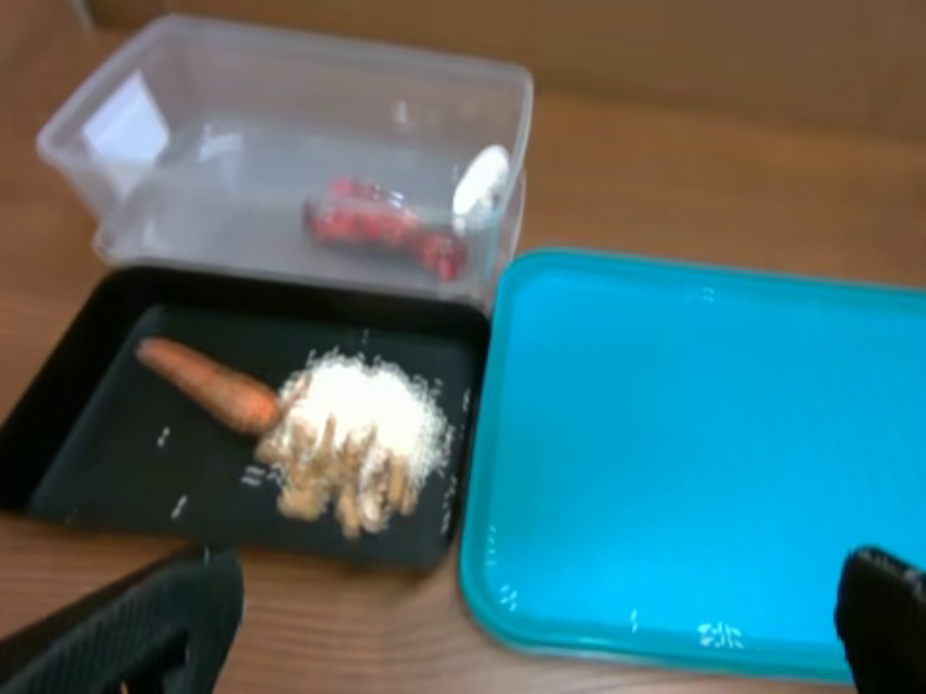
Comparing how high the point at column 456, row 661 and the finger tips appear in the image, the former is lower.
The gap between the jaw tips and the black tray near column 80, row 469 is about 0.401 meters.
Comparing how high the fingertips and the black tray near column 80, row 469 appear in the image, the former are lower.
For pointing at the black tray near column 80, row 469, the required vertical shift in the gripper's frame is down.
